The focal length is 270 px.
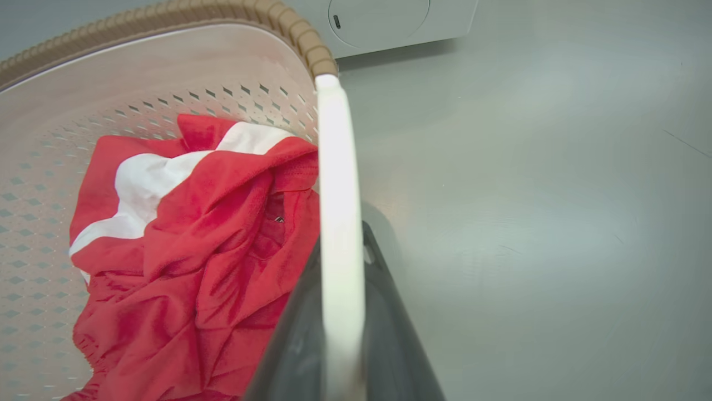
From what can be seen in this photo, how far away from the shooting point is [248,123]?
19.4cm

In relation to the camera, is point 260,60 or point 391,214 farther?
point 391,214

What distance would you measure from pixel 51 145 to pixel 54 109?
0.031 meters

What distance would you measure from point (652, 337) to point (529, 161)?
0.653 ft

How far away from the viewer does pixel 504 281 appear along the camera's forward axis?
282mm

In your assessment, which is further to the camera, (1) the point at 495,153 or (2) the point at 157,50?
(1) the point at 495,153

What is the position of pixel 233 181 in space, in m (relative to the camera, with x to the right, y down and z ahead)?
(-0.071, -0.023, 0.159)

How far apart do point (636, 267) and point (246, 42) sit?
375 mm

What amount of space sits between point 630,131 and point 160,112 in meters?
0.439

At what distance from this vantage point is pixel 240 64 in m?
0.166

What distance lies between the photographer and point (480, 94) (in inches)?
12.08

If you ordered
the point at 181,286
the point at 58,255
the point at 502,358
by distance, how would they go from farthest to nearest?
1. the point at 502,358
2. the point at 58,255
3. the point at 181,286

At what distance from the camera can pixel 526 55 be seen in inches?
12.50

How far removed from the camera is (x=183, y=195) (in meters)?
0.168

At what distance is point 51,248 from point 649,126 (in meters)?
0.567

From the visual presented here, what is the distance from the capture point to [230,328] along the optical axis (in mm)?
156

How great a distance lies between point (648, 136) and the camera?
10.74 inches

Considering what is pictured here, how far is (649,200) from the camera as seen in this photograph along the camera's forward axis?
0.262 meters

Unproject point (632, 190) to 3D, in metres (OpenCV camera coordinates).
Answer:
(0.279, -0.032, 0.268)

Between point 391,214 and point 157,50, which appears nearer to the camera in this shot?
point 157,50

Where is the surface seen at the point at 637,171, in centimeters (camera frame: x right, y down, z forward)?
(28.7, -5.1, 27.0)

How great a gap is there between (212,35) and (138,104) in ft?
0.283

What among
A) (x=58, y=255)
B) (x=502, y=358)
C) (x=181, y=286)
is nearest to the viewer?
(x=181, y=286)
